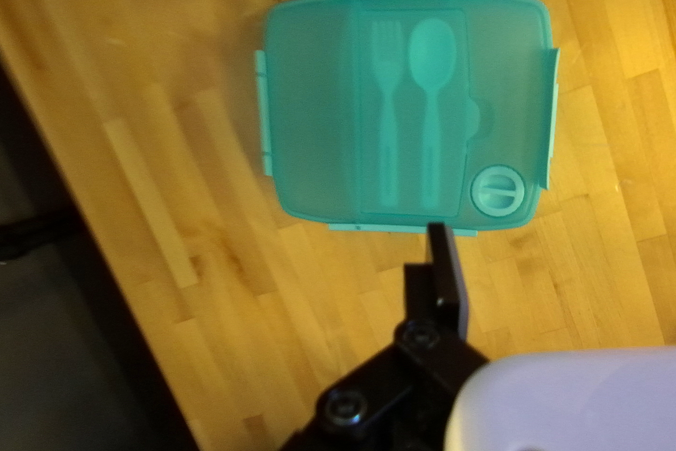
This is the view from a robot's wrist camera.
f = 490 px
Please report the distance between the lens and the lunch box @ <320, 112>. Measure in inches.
Estimated at 16.3 inches.
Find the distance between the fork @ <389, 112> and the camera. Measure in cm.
It's roughly 40.0 centimetres from the lens.
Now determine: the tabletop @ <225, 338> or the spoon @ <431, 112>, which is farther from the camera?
The tabletop, I'd say.
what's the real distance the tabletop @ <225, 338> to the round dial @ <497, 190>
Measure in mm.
~370 millimetres
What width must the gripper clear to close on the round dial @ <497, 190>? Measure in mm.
42 millimetres wide.
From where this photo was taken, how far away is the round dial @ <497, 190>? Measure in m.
0.399 metres, roughly.
